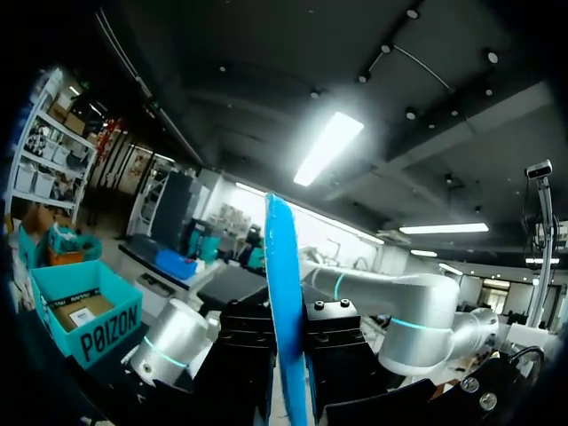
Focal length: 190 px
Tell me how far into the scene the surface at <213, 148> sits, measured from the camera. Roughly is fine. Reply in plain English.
The camera is separated from the surface at <213, 148> by 401 centimeters.
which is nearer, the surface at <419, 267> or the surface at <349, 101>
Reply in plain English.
In the comparison between the surface at <419, 267> and the surface at <349, 101>, the closer to the camera is the surface at <349, 101>.
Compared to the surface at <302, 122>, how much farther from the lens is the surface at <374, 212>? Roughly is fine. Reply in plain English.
Measured from the camera, the surface at <374, 212> sits behind the surface at <302, 122> by 188 centimeters.
